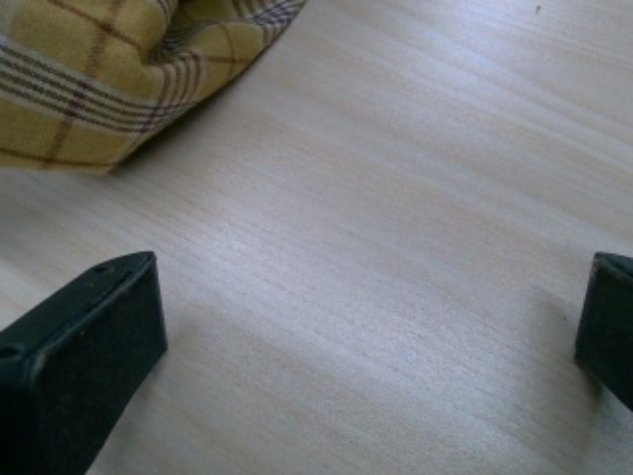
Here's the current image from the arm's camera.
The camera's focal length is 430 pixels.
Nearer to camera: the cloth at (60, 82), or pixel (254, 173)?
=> The cloth at (60, 82).
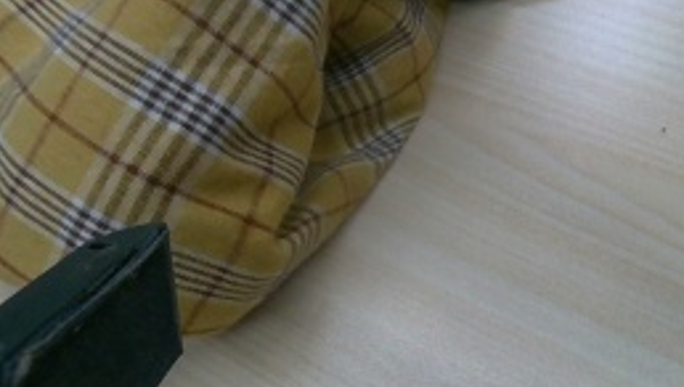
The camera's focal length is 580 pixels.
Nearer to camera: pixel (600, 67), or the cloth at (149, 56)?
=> The cloth at (149, 56).
